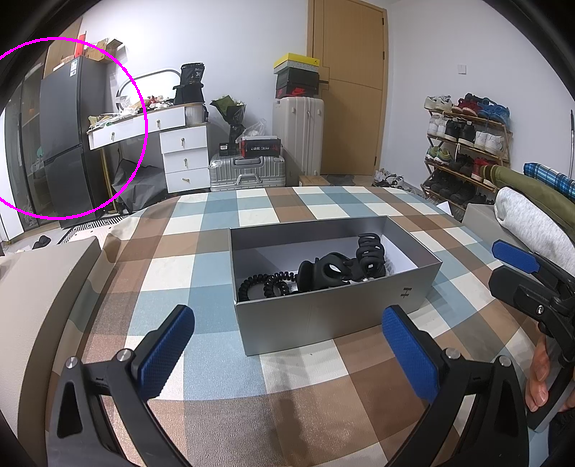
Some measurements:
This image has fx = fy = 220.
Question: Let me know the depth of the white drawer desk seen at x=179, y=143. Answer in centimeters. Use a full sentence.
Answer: The z-distance from the camera to the white drawer desk seen at x=179, y=143 is 124.9 cm.

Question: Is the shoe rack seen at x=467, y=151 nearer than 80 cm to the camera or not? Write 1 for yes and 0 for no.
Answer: 0

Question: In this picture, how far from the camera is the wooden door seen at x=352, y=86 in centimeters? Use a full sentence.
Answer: The depth of the wooden door seen at x=352, y=86 is 166.7 cm.

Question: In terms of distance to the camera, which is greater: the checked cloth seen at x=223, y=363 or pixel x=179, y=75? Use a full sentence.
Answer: Between the checked cloth seen at x=223, y=363 and pixel x=179, y=75, the object deeper in the scene is pixel x=179, y=75.

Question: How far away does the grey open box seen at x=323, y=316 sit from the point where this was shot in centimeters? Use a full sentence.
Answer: The estimated depth of the grey open box seen at x=323, y=316 from the camera is 15.2 cm.

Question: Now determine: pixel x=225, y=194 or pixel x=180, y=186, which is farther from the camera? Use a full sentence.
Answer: Of pixel x=225, y=194 and pixel x=180, y=186, the one farther from the camera is pixel x=180, y=186.

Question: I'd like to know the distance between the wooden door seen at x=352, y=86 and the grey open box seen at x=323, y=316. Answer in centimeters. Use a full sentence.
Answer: A straight line from the wooden door seen at x=352, y=86 to the grey open box seen at x=323, y=316 would be 227.9 cm long.

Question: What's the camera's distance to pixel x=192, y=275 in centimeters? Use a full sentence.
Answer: Along the camera's viewing axis, pixel x=192, y=275 is 23.5 cm out.

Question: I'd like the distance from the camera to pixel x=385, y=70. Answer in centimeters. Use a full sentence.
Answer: From where the picture was taken, pixel x=385, y=70 is about 160.4 cm away.

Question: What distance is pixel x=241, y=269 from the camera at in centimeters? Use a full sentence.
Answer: In camera coordinates, pixel x=241, y=269 has a depth of 21.8 cm.

